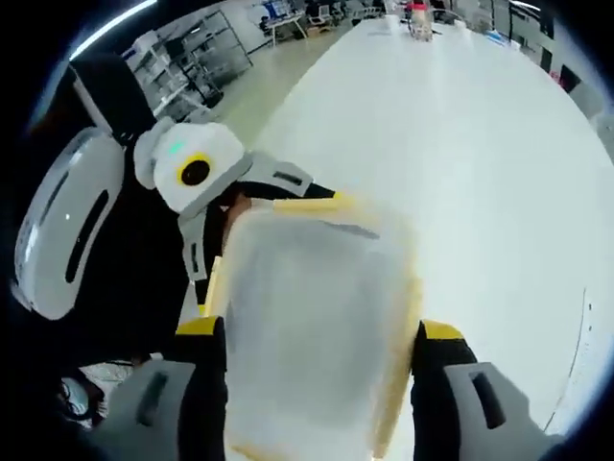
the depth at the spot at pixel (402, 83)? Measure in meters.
About 0.293 m.

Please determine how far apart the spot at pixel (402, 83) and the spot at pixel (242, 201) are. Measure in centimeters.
About 37.5 cm.

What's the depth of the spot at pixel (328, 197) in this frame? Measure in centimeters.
About 16.3 cm.

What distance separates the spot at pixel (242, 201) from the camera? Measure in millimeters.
About 192 mm.

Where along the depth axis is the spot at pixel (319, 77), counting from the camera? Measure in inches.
About 14.8 in.

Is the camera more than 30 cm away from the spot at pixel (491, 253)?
No.

